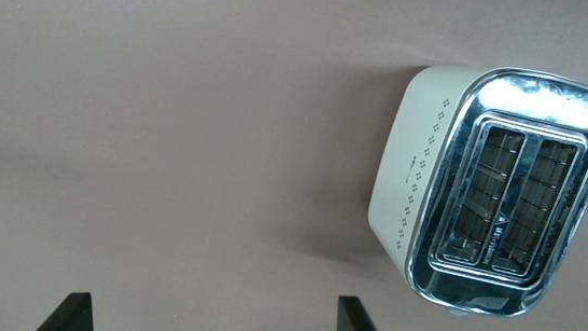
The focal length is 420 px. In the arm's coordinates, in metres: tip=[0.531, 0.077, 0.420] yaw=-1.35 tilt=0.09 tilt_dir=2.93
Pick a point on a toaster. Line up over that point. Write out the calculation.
Toaster: pixel (476, 209)
Where the gripper would land: (246, 136)
Error right in the image ≈ 0.240 m
Error up in the image ≈ -0.052 m
Image right, in the arm's axes = (cos(yaw), sin(yaw)) = (cos(-1.35), sin(-1.35)) = (0.219, -0.976)
Image up, in the arm's axes = (-sin(yaw), cos(yaw)) = (0.976, 0.219)
Move = error right × image right + error up × image up = 0.240 × (0.219, -0.976) + (-0.052) × (0.976, 0.219) = (0.002, -0.246) m
Goal = tip + move = (0.531, 0.077) + (0.002, -0.246) = (0.533, -0.169) m
Distance to move = √(0.002² + (-0.246)²) = 0.246 m
Lined up before the move (within 0.02 m)? 0.246 ≥ 0.02, so no
